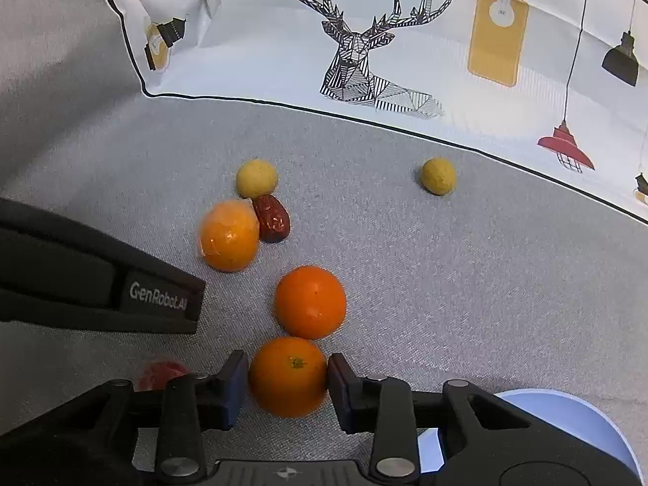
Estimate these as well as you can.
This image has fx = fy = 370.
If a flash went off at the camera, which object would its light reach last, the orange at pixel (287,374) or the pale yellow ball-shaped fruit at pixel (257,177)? the pale yellow ball-shaped fruit
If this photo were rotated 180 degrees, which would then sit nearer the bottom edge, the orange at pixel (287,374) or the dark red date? the dark red date
